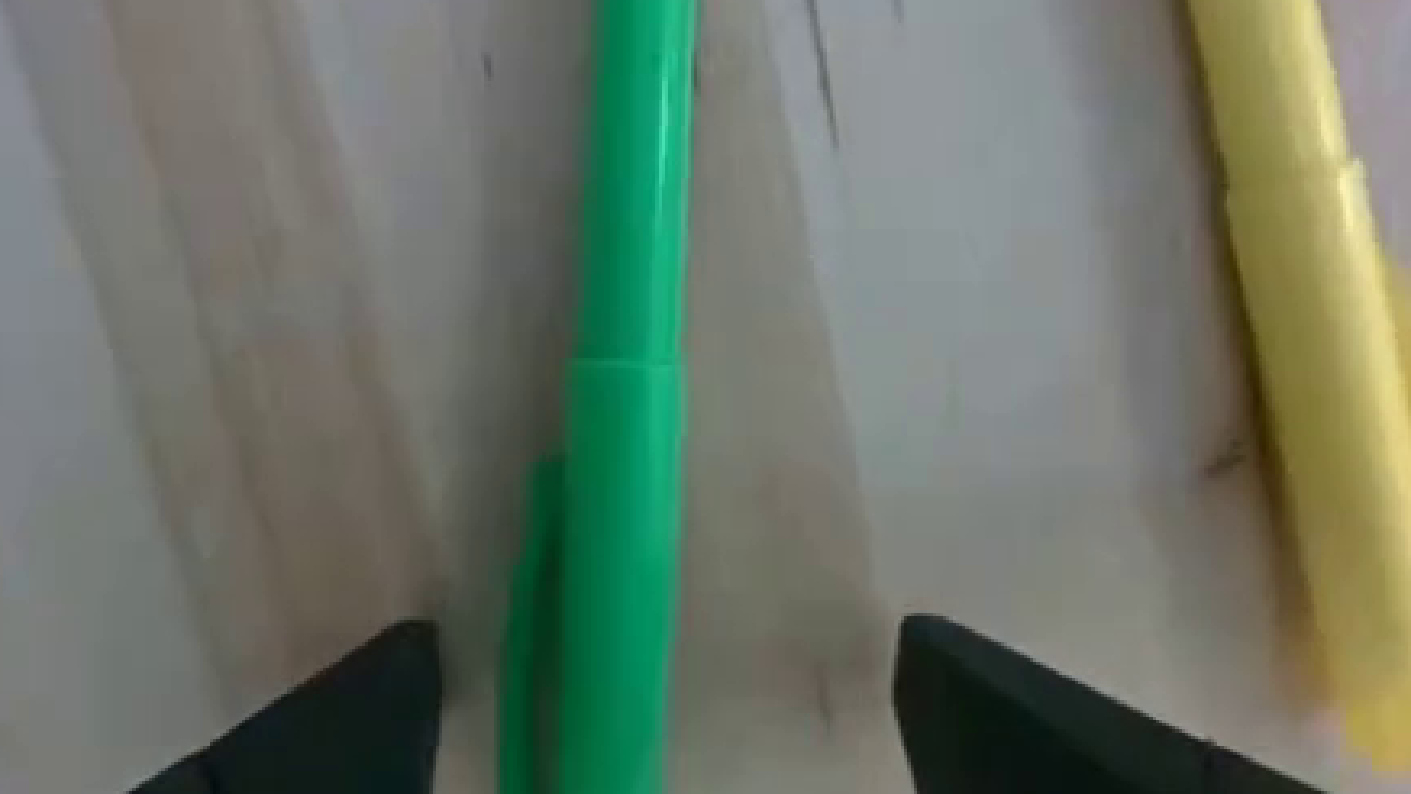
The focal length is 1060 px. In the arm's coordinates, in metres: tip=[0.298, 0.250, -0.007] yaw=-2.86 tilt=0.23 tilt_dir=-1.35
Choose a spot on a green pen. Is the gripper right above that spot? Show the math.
Green pen: pixel (621, 434)
Spot straight below the gripper: (695, 672)
Offset right in the image ≈ -0.008 m
Offset up in the image ≈ 0.026 m
Image right, in the arm's axes = (cos(yaw), sin(yaw)) = (cos(-2.86), sin(-2.86)) = (-0.961, -0.278)
Image up, in the arm's axes = (-sin(yaw), cos(yaw)) = (0.278, -0.961)
Move = offset right · image right + offset up · image up = -0.008 · (-0.961, -0.278) + 0.026 · (0.278, -0.961) = (0.015, -0.023) m
New position = tip + move = (0.298, 0.250) + (0.015, -0.023) = (0.313, 0.227) m
Distance to move = √(0.015² + (-0.023)²) = 0.027 m
Lined up (within 0.02 m)? 0.027 ≥ 0.02, so no
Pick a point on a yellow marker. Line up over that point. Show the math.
Yellow marker: pixel (1338, 405)
Spot straight below the gripper: (695, 672)
Offset right in the image ≈ 0.062 m
Offset up in the image ≈ 0.029 m
Image right, in the arm's axes = (cos(yaw), sin(yaw)) = (cos(-2.86), sin(-2.86)) = (-0.961, -0.278)
Image up, in the arm's axes = (-sin(yaw), cos(yaw)) = (0.278, -0.961)
Move = offset right · image right + offset up · image up = 0.062 · (-0.961, -0.278) + 0.029 · (0.278, -0.961) = (-0.052, -0.045) m
New position = tip + move = (0.298, 0.250) + (-0.052, -0.045) = (0.246, 0.205) m
Distance to move = √((-0.052)² + (-0.045)²) = 0.069 m
Lined up before moving (within 0.02 m)? 0.069 ≥ 0.02, so no
